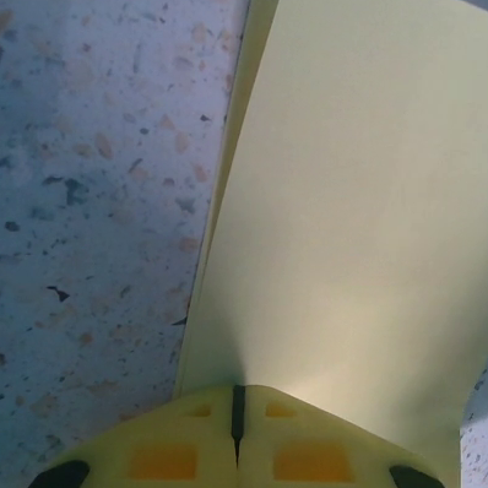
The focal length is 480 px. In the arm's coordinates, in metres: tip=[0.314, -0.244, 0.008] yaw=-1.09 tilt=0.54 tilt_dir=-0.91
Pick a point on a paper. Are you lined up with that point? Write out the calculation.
Paper: at (416, 131)
Spot straight below the gripper: (234, 406)
Error right in the image ≈ 0.041 m
Error up in the image ≈ 0.050 m
Image right, in the arm's axes = (cos(yaw), sin(yaw)) = (cos(-1.09), sin(-1.09)) = (0.462, -0.887)
Image up, in the arm's axes = (-sin(yaw), cos(yaw)) = (0.887, 0.462)
Move = error right × image right + error up × image up = 0.041 × (0.462, -0.887) + 0.050 × (0.887, 0.462) = (0.063, -0.013) m
Target = tip + move = (0.314, -0.244) + (0.063, -0.013) = (0.377, -0.257) m
Distance to move = √(0.063² + (-0.013)²) = 0.064 m
Lined up (within 0.02 m)? 0.064 ≥ 0.02, so no
